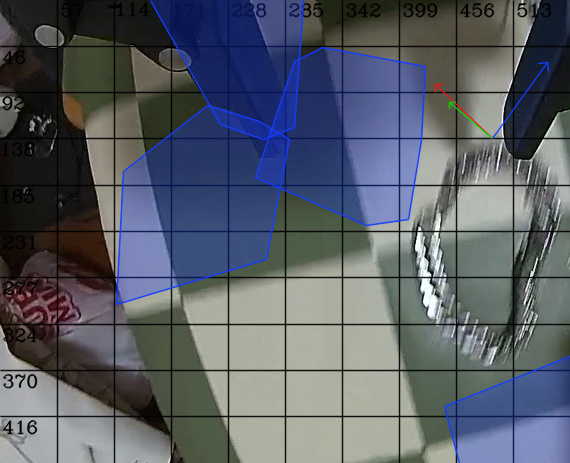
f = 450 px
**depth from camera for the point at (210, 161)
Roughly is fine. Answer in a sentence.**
It's about 161 millimeters away.

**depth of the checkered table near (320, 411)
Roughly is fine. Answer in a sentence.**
The depth is 160 millimeters.

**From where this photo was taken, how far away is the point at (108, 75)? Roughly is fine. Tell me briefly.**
Depth: 168 millimeters.

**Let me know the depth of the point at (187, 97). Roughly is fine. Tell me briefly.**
Estimated at 161 millimeters.

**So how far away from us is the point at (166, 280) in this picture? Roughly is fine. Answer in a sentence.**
It's 168 millimeters away.

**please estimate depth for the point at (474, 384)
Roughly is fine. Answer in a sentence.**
The camera is 147 millimeters from the point at (474, 384).

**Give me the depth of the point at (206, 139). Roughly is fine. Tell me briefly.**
Somewhere near 160 millimeters.

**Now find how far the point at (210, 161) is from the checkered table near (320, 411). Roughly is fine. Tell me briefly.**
About 99 millimeters apart.

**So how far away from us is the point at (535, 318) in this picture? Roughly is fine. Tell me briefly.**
Estimated at 140 millimeters.

